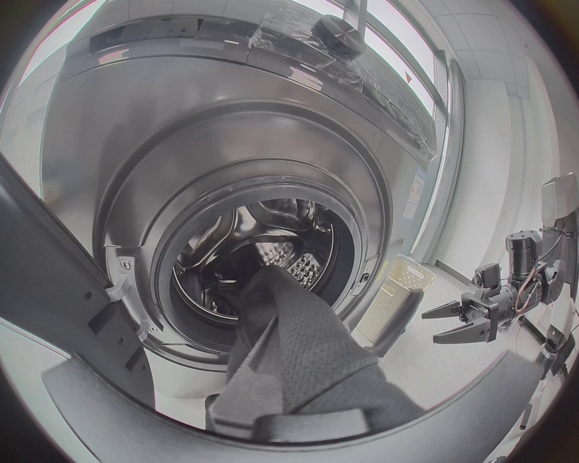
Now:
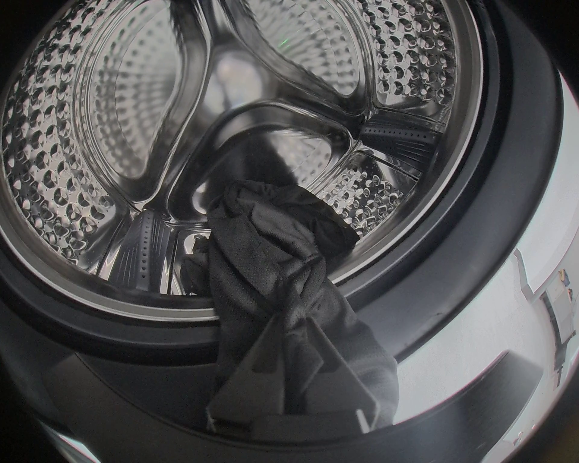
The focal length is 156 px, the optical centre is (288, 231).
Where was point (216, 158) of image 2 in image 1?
[232, 254]
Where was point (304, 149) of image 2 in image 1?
[277, 249]
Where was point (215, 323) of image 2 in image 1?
[236, 321]
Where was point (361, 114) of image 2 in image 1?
[310, 228]
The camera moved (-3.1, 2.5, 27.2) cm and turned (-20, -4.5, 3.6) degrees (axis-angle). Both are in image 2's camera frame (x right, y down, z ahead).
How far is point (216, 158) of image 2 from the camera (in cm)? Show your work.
In image 1: (232, 254)
Lens distortion: too large to triangulate
Depth by eye ~ 21.5 cm
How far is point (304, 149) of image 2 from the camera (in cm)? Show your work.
In image 1: (277, 249)
Lens distortion: too large to triangulate
Depth by eye ~ 27.3 cm
